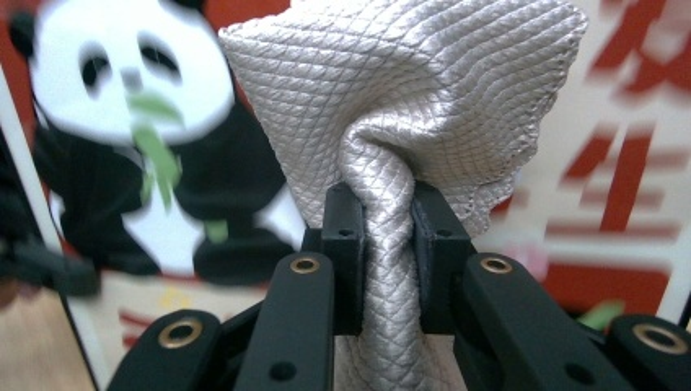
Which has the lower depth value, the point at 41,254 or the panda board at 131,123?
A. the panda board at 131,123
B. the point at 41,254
A.
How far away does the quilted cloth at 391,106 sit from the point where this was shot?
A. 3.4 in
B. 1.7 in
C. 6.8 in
A.
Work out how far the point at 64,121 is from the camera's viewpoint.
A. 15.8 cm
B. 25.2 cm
A.
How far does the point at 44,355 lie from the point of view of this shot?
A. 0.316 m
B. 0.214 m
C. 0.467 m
A.
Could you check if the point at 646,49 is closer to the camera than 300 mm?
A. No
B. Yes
B.
